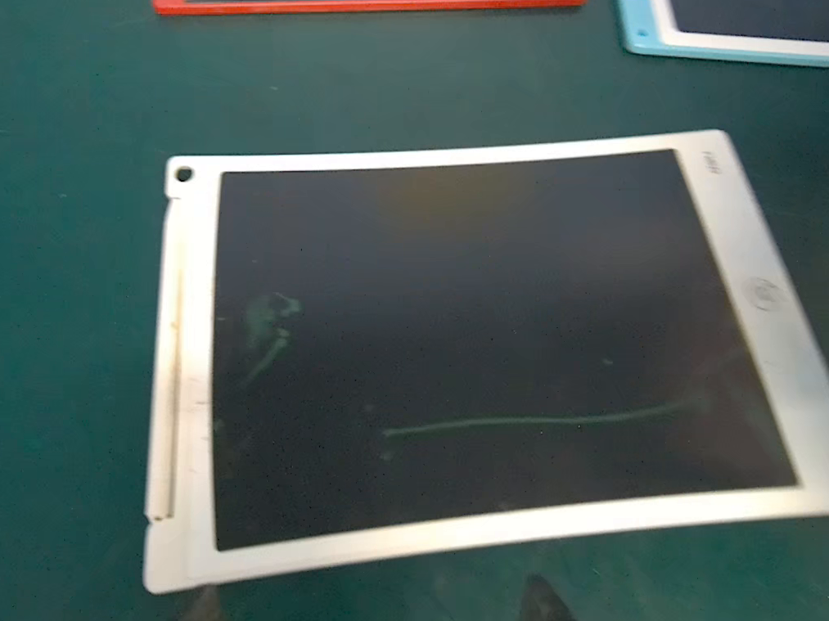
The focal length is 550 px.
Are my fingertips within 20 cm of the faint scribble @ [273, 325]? Yes
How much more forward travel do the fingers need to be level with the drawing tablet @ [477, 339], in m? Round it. 0.11 m
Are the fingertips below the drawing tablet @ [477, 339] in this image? Yes
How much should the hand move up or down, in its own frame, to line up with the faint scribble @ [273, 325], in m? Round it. 0.02 m down
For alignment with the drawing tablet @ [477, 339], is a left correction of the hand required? No
